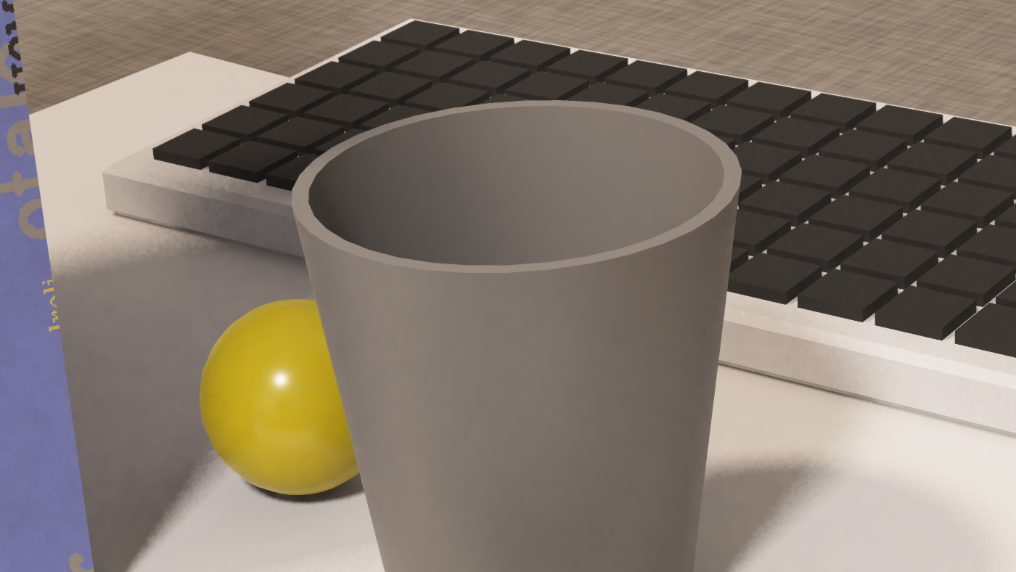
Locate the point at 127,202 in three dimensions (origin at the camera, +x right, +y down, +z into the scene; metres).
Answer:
(-0.097, -0.021, 0.692)

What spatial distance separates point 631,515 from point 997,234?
17.4 cm

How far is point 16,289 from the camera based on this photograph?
0.49 meters

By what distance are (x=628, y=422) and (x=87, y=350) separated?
0.20m

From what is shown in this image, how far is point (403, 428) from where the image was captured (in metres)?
0.46

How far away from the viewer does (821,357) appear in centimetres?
57.9

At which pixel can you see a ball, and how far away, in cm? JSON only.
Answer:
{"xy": [277, 401], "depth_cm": 53.1}

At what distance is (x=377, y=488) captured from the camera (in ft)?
1.58

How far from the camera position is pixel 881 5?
2.671 ft

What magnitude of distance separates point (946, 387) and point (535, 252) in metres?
0.10

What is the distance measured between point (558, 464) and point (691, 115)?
247mm

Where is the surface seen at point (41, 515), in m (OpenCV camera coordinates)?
(-0.087, 0.043, 0.507)

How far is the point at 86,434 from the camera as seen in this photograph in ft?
1.92

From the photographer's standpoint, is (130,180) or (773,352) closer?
(773,352)

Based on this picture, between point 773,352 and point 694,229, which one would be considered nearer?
point 694,229

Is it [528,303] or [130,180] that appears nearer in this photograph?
[528,303]

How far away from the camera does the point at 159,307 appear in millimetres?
644

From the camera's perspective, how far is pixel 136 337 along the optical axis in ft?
2.06
